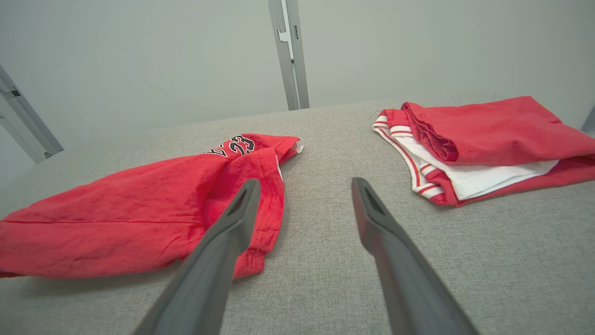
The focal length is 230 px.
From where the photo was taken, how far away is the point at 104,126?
0.860m

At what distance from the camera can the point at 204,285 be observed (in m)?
0.060

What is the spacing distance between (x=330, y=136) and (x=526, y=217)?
0.239 meters

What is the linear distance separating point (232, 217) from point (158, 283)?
18.0 centimetres

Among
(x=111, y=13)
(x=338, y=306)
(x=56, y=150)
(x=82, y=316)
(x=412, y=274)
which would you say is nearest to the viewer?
(x=412, y=274)

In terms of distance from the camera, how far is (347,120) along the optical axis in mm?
396

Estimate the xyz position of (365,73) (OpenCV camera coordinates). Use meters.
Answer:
(0.215, -0.296, 0.722)

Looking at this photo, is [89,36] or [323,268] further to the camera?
[89,36]

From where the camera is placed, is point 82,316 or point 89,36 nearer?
point 82,316

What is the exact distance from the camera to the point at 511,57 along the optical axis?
65.9cm

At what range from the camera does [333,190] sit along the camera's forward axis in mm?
256

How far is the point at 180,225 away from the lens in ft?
0.675

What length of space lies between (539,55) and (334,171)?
0.846 meters

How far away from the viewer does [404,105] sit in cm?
33.8

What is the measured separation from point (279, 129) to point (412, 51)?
542 mm

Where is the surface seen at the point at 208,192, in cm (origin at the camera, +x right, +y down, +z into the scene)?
(-8.9, 2.6, 23.2)

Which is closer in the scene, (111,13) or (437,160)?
(437,160)

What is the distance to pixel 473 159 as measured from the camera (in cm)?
21.4

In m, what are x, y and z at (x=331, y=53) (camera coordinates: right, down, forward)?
(0.104, -0.346, 0.696)

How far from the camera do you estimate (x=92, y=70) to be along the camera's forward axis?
2.435 ft

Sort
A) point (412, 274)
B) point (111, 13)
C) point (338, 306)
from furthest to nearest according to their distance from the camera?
point (111, 13) > point (338, 306) > point (412, 274)

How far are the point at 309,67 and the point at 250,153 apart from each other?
57.2cm

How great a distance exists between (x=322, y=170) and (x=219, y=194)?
12.5 centimetres
